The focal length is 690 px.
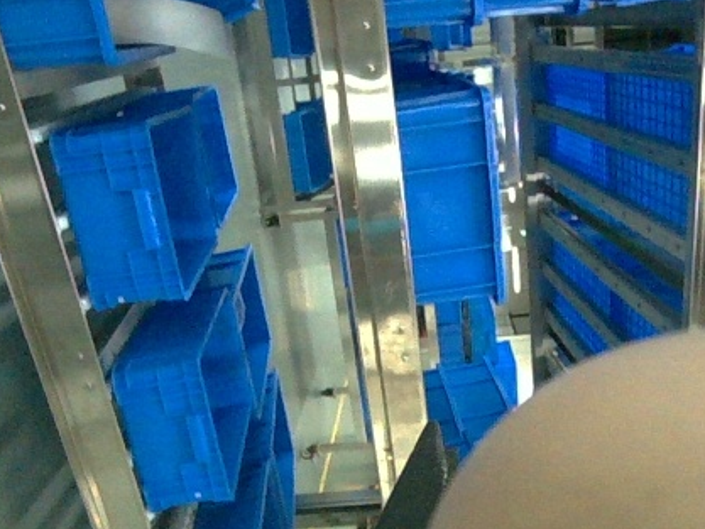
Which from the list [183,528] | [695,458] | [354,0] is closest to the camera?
[695,458]

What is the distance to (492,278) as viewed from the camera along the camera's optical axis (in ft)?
3.646

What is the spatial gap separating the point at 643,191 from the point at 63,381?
1151 millimetres

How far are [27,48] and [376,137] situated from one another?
52.2cm

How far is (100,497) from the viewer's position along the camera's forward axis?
130.0 centimetres

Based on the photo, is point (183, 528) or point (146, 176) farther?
point (183, 528)

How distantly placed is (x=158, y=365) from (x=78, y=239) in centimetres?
26.3

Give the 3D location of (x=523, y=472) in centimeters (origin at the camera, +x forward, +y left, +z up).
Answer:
(7.6, -2.0, -2.4)

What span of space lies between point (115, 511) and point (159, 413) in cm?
20.5

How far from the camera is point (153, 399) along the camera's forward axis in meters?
1.297

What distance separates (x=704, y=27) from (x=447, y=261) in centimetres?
51.6

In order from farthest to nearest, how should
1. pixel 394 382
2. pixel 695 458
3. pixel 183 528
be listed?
pixel 183 528 → pixel 394 382 → pixel 695 458

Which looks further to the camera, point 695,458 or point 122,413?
point 122,413

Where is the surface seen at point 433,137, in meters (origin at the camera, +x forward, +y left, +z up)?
(1.036, -0.124, 0.194)

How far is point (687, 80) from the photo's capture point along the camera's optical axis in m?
1.083

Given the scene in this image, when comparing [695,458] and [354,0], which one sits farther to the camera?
[354,0]

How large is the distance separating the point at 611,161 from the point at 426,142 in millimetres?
666

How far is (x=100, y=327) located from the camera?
137.0 cm

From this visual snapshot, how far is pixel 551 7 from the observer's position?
0.985 meters

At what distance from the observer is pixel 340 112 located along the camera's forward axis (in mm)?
1023

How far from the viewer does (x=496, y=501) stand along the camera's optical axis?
7.6 centimetres

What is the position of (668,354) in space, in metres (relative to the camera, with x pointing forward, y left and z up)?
(0.079, -0.039, -0.011)

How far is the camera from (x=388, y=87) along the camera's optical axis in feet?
3.180
